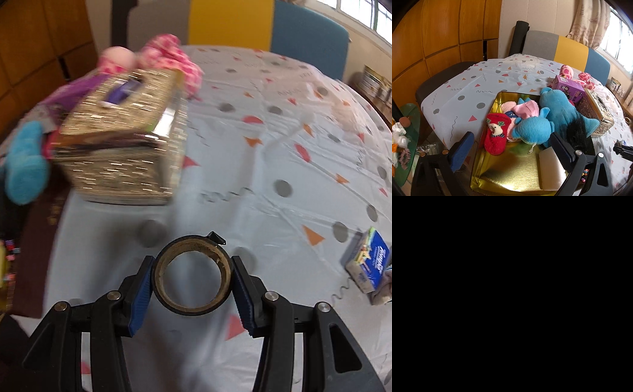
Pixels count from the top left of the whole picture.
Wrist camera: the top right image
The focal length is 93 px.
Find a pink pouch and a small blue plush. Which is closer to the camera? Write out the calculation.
Pink pouch: at (526, 111), depth ≈ 21.7 cm
Small blue plush: at (532, 130), depth ≈ 16.4 cm
Compare the depths: 16.4 < 21.7
Closer to the camera: small blue plush
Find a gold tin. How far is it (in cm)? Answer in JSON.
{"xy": [506, 178], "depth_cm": 15.3}
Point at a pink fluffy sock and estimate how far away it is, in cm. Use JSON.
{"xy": [508, 106], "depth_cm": 26.3}
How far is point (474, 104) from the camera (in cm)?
31.6
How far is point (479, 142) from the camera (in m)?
0.17
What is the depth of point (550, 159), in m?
0.15
